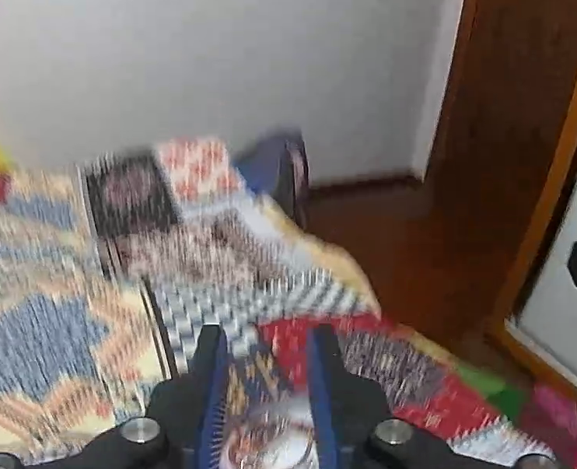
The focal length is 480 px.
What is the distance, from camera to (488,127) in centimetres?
191.8

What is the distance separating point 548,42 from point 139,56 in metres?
1.51

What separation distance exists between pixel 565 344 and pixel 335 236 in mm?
974

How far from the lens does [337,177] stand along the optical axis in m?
2.12

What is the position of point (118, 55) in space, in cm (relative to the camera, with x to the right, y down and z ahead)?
(-51.5, -54.4, 131.9)

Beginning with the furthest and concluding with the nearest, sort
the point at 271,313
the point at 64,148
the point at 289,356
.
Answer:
the point at 64,148, the point at 271,313, the point at 289,356

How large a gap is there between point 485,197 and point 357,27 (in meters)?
0.92

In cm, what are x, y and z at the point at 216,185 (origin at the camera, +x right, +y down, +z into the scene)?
(-12.4, -8.5, 82.1)

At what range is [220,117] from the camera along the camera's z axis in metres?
1.63

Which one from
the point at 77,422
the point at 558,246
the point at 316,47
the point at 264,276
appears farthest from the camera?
the point at 316,47

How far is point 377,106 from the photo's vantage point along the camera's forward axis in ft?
6.68

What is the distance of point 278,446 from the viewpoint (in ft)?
1.06

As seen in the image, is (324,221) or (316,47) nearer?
(316,47)

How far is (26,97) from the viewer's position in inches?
48.00

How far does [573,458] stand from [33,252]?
2.138 feet

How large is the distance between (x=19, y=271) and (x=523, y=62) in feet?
6.22

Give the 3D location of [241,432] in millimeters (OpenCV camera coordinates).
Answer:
(-33, 144, 327)

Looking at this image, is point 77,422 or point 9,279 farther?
point 9,279

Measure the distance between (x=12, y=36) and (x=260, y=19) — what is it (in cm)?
82.0

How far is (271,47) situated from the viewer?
1.60m

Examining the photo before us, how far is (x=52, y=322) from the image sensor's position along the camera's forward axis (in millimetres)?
402

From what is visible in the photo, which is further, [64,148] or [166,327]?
[64,148]

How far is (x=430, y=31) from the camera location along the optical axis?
197.2 cm
